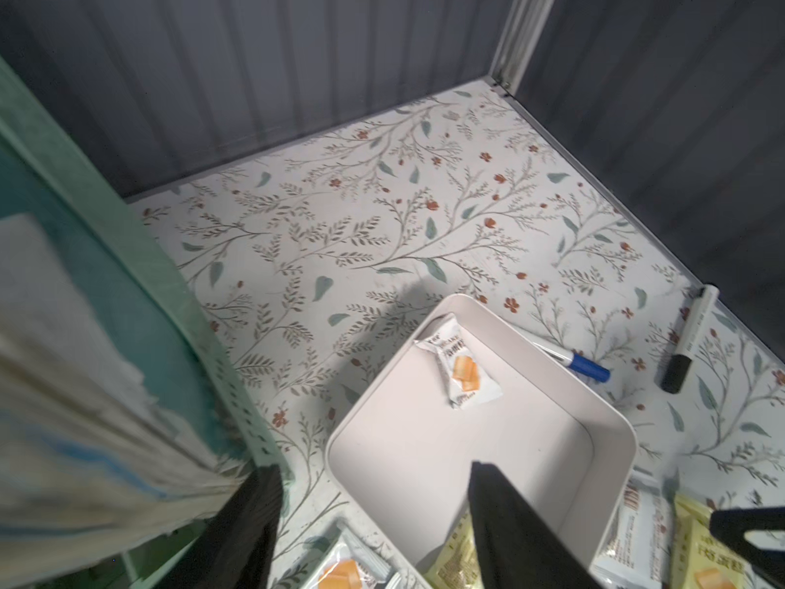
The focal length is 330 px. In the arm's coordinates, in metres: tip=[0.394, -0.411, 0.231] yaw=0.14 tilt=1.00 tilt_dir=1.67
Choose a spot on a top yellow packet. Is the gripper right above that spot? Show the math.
Top yellow packet: pixel (706, 563)
Going straight down, the gripper lands at: (354, 493)
Error right in the picture ≈ 0.284 m
Error up in the picture ≈ -0.047 m
Picture right, in the arm's axes = (cos(yaw), sin(yaw)) = (cos(0.14), sin(0.14)) = (0.990, 0.140)
Picture up, in the arm's axes = (-sin(yaw), cos(yaw)) = (-0.140, 0.990)
Move = error right × picture right + error up × picture up = 0.284 × (0.990, 0.140) + (-0.047) × (-0.140, 0.990) = (0.288, -0.007) m
Target = tip + move = (0.394, -0.411) + (0.288, -0.007) = (0.682, -0.418) m
Length of the move = √(0.288² + (-0.007)²) = 0.288 m
Lined up (within 0.02 m)? 0.288 ≥ 0.02, so no
